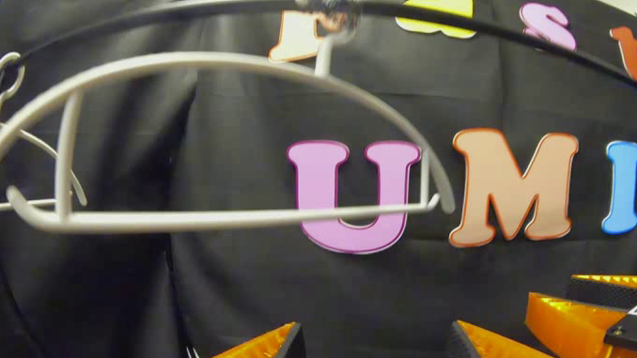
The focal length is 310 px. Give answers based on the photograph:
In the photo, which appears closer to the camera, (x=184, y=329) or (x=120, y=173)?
(x=120, y=173)

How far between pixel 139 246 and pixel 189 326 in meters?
0.306

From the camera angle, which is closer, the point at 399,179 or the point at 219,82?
the point at 399,179

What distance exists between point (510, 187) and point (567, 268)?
1.024 feet

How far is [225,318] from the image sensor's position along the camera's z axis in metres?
0.699

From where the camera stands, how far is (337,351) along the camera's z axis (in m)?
0.656

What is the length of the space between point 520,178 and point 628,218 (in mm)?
369

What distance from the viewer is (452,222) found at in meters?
0.613

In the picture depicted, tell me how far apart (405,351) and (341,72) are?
80.1cm

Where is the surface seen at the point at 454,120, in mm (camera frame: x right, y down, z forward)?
(291, -149, 596)

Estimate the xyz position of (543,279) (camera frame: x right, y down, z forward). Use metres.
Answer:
(0.545, 0.284, 0.548)

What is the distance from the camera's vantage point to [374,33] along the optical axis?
655 mm

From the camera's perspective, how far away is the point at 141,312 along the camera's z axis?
600 mm

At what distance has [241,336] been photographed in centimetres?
69.1

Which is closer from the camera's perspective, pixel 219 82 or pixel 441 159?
pixel 441 159

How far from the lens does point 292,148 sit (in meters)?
0.696

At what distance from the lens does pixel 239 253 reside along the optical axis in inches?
27.54

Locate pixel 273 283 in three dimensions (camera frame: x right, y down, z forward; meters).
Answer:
(-0.116, 0.283, 0.686)

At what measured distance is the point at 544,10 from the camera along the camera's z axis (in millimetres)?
541

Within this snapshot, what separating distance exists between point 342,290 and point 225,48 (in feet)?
2.604

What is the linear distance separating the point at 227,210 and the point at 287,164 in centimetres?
19.6
